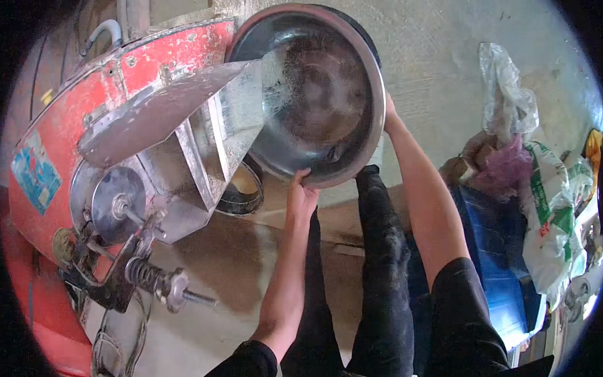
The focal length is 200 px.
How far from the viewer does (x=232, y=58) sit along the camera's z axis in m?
0.402

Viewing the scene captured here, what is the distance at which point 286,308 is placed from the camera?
13.65 inches

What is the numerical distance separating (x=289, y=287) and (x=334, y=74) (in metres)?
0.482

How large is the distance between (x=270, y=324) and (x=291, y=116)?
517 mm

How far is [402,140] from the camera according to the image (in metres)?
0.367

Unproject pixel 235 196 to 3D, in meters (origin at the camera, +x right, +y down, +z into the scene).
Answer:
(-0.353, 0.041, 1.030)

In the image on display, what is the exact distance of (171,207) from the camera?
0.309m

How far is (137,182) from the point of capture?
0.230 metres

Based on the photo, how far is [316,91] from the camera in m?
0.465

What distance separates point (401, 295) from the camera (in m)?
0.310

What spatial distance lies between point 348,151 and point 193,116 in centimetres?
34.6

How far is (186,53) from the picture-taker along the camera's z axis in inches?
11.16

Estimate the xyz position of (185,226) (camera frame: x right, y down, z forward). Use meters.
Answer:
(-0.195, 0.064, 0.294)

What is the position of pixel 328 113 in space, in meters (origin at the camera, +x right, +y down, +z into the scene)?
(0.067, -0.193, 0.488)

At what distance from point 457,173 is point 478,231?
0.302 m

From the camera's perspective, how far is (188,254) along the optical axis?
114.3 cm

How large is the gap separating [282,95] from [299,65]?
102mm
